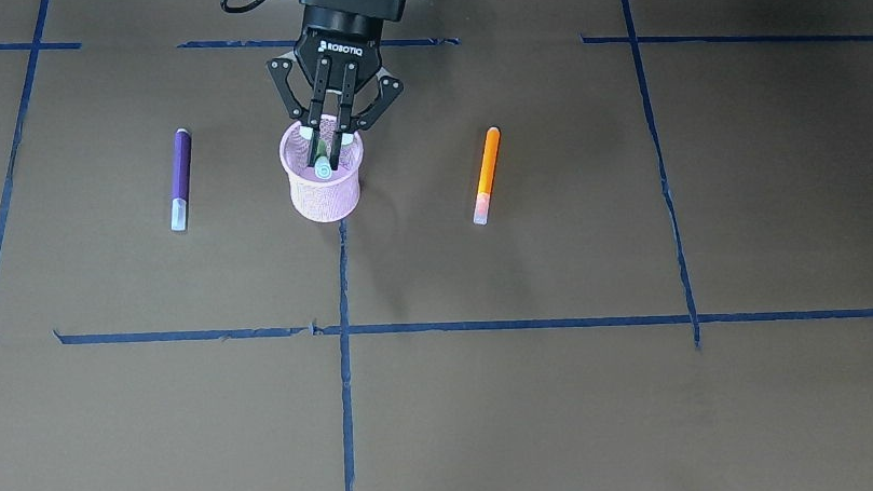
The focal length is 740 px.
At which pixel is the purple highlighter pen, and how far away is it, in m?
(181, 165), 0.902 m
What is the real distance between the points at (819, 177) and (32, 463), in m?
0.978
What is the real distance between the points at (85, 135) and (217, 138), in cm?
16.1
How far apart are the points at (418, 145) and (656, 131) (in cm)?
31.1
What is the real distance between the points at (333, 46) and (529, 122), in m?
0.351
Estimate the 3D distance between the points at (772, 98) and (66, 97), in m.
0.919
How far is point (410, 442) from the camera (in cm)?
78.6
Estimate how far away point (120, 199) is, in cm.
88.3
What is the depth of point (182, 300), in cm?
84.2
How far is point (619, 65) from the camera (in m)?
1.006
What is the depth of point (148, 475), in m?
0.762
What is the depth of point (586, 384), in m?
0.820
